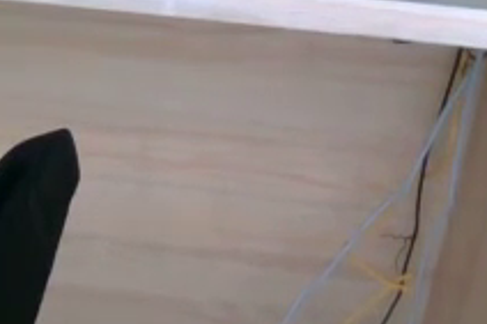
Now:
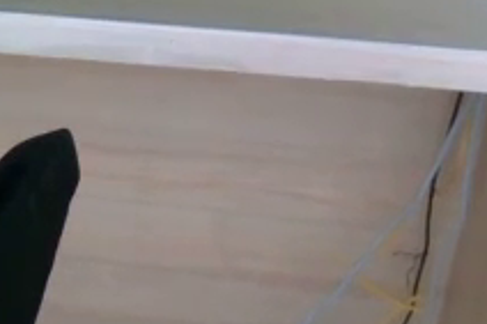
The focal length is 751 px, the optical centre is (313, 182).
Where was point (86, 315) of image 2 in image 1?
[82, 292]
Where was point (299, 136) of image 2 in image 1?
[295, 117]
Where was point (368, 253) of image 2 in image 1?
[359, 233]
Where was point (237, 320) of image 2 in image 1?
[230, 298]
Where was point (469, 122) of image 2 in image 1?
[459, 105]
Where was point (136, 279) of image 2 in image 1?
[132, 256]
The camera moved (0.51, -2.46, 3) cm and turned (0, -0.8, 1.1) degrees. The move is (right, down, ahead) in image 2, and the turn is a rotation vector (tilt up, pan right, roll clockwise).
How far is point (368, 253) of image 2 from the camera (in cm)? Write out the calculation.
In image 1: (359, 233)
Lens distortion: small
Without the rotation = (359, 233) rotated by (0, 0.8, -1.1) degrees = (371, 232)
Parallax in y = 232 - 253 = -21 px
Pixels from centre = 232 - 182 = 50 px
Depth = (focal length × move down - pixels from centre × move ahead) / parallax = (751 × (-2.46) - 50 × 3) / (-21) = (-1847.46 - 150) / (-21) = -1997.46 / (-21) = 95.1 cm
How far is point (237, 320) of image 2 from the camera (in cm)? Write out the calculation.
In image 1: (230, 298)
Lens distortion: small
Without the rotation = (230, 298) rotated by (0, 0.8, -1.1) degrees = (243, 299)
Parallax in y = 299 - 320 = -21 px
Pixels from centre = 299 - 182 = 117 px
Depth = (focal length × move down - pixels from centre × move ahead) / parallax = (751 × (-2.46) - 117 × 3) / (-21) = (-1847.46 - 351) / (-21) = -2198.46 / (-21) = 104.7 cm
